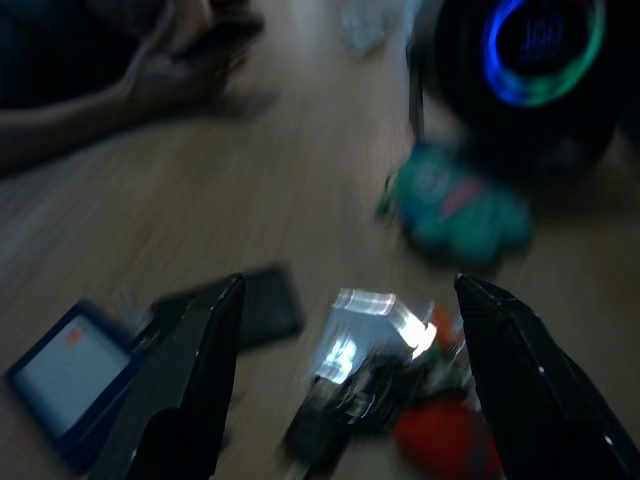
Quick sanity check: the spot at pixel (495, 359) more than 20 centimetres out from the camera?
No
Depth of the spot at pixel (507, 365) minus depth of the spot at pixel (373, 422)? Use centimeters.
-11.9 centimetres
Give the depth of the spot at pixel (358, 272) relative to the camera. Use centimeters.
27.0 centimetres
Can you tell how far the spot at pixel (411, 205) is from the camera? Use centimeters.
26.9 centimetres
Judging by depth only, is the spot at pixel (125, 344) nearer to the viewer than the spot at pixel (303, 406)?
No
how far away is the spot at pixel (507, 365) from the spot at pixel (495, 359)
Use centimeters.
0.5 centimetres
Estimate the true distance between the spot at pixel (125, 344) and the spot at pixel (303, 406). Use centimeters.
12.2 centimetres
